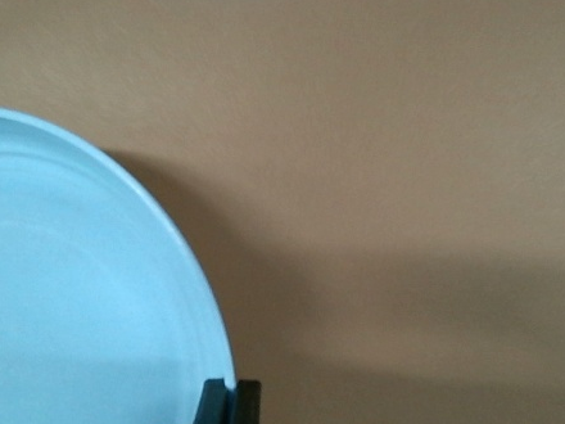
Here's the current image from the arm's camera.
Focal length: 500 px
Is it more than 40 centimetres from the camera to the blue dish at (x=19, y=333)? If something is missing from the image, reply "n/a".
No
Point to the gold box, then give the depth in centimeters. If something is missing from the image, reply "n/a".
n/a
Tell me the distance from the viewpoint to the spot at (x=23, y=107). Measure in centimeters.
21.6 centimetres
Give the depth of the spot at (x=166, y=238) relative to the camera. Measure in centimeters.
16.0 centimetres
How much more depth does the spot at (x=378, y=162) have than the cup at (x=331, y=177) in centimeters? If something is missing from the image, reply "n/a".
n/a
